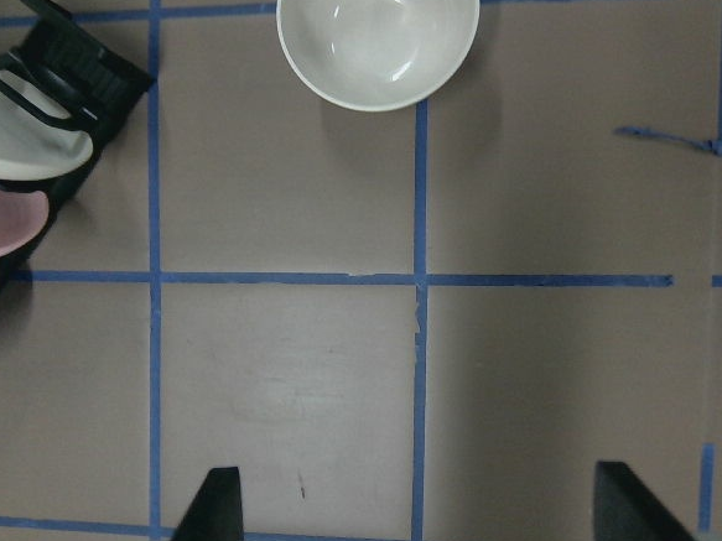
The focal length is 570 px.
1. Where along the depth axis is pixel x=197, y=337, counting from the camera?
49.8 centimeters
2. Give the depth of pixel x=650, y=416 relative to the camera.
49.3 centimeters
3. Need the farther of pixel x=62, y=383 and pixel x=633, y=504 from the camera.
pixel x=62, y=383
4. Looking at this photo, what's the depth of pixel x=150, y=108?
48.7 centimeters
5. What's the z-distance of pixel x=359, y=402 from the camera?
49.9 centimeters
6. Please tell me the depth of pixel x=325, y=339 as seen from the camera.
49.4 centimeters
